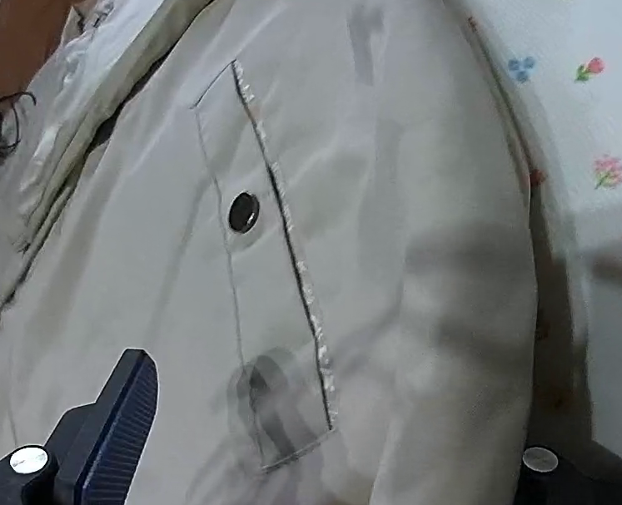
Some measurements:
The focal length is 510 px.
distance from camera to the surface at 356,240:
124 millimeters
depth of the surface at 355,259:
122 millimeters
depth reading for the surface at 301,44:
169 millimeters
depth margin the surface at 178,100 over the surface at 200,306:
64 millimeters
